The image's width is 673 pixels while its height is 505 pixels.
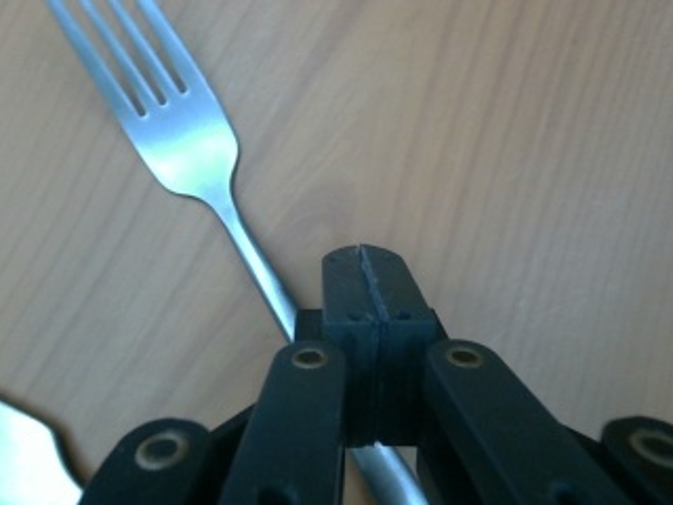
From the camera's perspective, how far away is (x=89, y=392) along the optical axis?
11.1 centimetres

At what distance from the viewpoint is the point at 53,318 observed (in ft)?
0.37

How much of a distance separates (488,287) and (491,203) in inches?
0.86

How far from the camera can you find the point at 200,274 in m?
0.12

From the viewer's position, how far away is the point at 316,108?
12.1 cm

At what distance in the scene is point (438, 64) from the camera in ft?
0.41

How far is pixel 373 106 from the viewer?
0.12m

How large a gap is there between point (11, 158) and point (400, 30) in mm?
110

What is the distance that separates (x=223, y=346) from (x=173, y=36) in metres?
0.08

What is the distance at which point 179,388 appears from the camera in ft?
0.37

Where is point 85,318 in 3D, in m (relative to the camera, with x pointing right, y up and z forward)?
(-0.064, -0.017, 0.113)

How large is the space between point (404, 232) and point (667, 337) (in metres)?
0.07

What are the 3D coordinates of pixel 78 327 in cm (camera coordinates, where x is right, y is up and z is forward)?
(-6.5, -1.9, 11.3)

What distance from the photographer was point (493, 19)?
0.413 feet

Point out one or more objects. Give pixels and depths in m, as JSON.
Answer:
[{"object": "fork", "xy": [181, 135], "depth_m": 0.118}]
